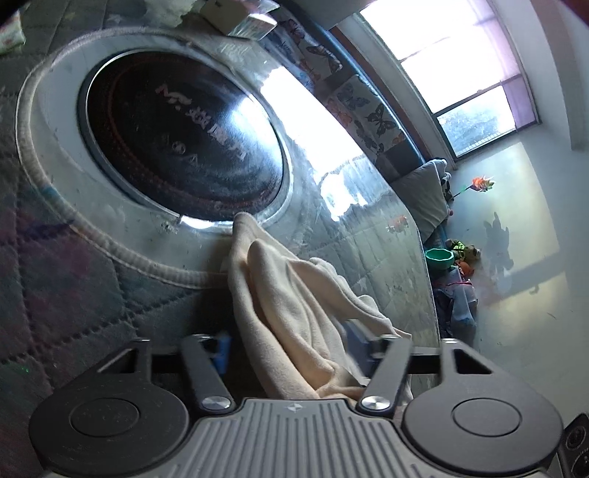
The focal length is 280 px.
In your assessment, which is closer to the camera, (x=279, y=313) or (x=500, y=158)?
(x=279, y=313)

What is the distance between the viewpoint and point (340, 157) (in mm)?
454

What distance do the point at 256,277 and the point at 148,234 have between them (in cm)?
7.2

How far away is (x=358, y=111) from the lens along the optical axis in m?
1.635

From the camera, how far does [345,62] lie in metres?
1.444

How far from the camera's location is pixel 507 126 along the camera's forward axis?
222.1 centimetres

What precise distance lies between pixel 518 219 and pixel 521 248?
1.055ft

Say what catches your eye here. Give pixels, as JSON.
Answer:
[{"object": "quilted table cover", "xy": [55, 294]}, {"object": "round black glass plate", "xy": [184, 140]}, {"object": "cream cloth", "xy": [294, 294]}]

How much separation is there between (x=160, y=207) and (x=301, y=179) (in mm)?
191

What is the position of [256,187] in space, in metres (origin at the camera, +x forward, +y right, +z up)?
(0.247, -0.038, 0.065)

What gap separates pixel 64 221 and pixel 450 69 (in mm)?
3126

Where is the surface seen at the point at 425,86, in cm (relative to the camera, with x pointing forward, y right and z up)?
(218.0, 131.8, 174.9)

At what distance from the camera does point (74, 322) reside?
0.095 meters

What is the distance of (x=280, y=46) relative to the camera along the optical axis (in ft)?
4.036

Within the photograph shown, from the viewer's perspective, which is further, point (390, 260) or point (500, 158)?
point (500, 158)

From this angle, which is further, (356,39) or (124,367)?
(356,39)

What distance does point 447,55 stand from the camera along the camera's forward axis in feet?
6.017

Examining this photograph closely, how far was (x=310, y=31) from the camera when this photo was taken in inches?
50.89
